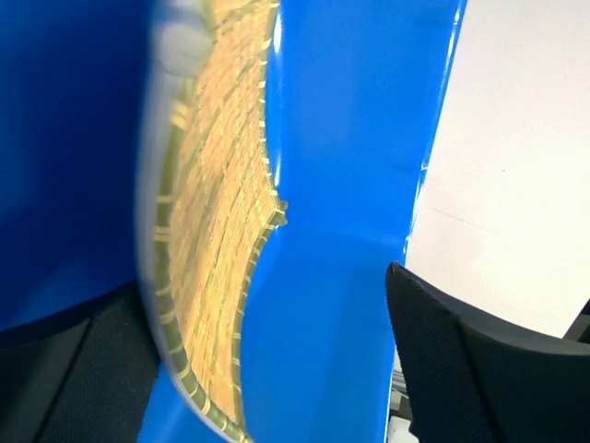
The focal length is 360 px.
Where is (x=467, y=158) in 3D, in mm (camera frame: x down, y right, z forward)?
(-123, 320, 666)

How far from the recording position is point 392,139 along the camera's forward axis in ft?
1.060

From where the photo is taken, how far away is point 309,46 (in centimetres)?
29.1

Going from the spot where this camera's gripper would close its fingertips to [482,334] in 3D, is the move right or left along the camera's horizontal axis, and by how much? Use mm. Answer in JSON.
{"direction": "right", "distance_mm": 45}

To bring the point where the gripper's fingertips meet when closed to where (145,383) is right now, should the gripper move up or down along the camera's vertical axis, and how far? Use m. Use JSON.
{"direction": "down", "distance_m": 0.033}

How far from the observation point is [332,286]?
35.7cm

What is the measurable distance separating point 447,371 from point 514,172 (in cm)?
68.6

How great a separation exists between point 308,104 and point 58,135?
0.232 meters

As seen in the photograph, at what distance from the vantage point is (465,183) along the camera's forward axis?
0.692 m

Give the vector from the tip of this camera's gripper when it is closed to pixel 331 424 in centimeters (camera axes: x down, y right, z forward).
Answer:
(12.4, 3.2, 10.5)

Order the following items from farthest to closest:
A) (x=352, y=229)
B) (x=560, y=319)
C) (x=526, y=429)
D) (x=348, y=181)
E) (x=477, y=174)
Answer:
1. (x=560, y=319)
2. (x=477, y=174)
3. (x=352, y=229)
4. (x=348, y=181)
5. (x=526, y=429)

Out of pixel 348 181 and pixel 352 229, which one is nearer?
pixel 348 181

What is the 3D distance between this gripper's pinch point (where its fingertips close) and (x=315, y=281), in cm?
21.7

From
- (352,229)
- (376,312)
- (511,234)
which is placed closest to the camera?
(376,312)

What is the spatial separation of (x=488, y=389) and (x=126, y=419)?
94 mm

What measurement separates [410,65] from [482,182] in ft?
1.564

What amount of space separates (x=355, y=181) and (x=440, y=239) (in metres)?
0.495

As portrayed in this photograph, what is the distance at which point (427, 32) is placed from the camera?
0.886 feet

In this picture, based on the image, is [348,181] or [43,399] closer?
[43,399]

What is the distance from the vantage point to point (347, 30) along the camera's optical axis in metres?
0.280

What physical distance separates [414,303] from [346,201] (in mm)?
263

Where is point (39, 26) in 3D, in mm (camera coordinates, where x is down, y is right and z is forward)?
(-59, -76, 106)

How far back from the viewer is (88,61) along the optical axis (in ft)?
0.404

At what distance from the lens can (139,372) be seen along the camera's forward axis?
0.359ft

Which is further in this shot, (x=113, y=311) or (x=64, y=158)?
(x=64, y=158)

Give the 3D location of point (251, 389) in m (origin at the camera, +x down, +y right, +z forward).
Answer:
(0.122, -0.033, 0.267)

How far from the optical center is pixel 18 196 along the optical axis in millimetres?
110
